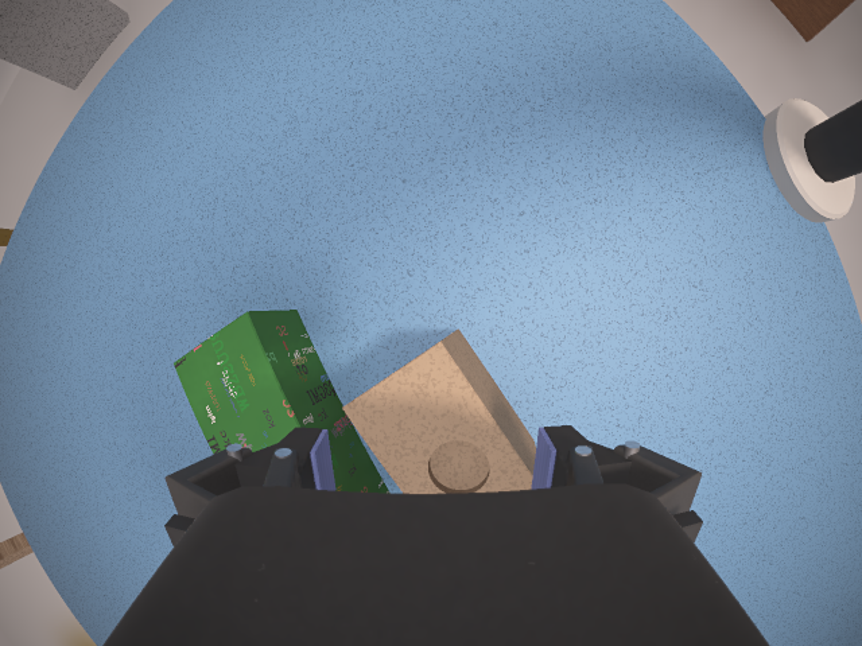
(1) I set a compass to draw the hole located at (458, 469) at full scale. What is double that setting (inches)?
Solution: 0.9
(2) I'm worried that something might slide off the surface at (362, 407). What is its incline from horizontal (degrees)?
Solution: 0
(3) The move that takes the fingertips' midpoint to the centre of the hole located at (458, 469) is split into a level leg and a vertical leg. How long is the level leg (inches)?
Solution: 0.6
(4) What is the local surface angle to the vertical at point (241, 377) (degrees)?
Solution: 90
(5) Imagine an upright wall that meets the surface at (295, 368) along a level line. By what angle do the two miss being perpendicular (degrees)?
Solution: 90
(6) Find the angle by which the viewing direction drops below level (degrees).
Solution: 81
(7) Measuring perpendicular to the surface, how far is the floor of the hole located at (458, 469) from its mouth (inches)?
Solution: 0.2
